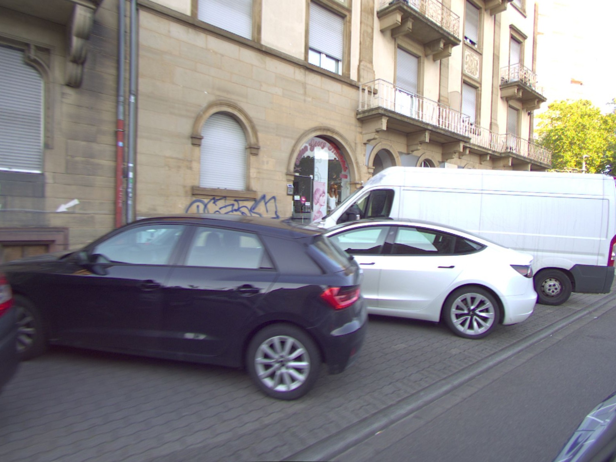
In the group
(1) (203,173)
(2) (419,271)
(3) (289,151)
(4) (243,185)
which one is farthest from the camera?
(3) (289,151)

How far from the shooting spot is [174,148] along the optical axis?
8432 mm

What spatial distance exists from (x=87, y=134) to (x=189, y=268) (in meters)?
5.63

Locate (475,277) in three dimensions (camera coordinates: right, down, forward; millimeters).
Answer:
(2119, 567, 4956)

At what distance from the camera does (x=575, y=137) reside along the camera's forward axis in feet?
187

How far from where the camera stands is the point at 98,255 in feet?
11.3

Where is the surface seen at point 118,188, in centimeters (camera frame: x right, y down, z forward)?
(-385, -82, 759)

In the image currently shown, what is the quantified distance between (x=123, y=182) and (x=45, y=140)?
4.95 feet

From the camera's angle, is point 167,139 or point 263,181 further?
point 263,181

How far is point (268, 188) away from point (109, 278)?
713 centimetres

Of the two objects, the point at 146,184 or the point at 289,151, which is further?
the point at 289,151

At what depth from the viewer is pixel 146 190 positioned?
8.06 meters

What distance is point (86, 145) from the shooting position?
7.26m

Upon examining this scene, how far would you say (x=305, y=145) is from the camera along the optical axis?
11.4 m

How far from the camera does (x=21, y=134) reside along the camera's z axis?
22.1ft

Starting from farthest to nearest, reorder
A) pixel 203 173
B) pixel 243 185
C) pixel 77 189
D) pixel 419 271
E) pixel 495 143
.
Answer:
pixel 495 143, pixel 243 185, pixel 203 173, pixel 77 189, pixel 419 271

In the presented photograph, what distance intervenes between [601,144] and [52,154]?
70.2m

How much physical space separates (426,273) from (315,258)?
2.40m

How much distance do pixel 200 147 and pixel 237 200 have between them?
5.06 ft

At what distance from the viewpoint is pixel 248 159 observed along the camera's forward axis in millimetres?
9872

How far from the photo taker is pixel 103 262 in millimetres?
3319

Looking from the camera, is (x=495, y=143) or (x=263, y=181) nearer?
(x=263, y=181)

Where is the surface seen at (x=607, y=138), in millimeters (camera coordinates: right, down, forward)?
(41649, -12407, 54942)
